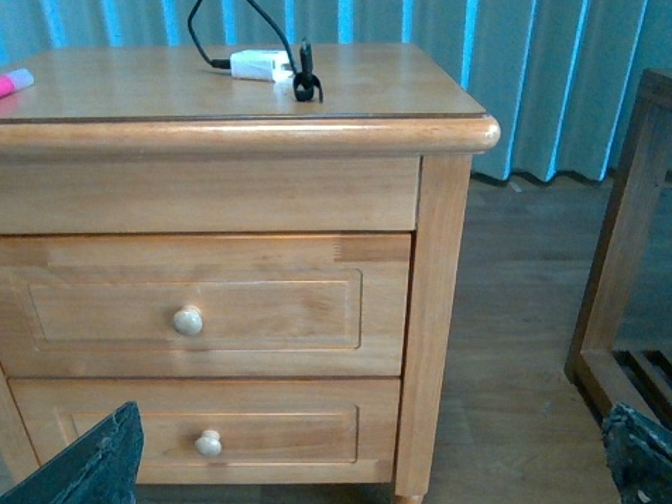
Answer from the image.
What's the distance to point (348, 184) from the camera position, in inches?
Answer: Its depth is about 16.7 in.
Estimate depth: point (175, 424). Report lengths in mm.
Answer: That's 535 mm.
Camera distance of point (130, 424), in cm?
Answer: It's about 9.0 cm away.
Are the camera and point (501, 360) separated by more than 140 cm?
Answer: Nope.
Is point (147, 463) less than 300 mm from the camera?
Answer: Nope.
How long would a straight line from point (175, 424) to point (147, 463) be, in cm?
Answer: 6.9 cm or so.
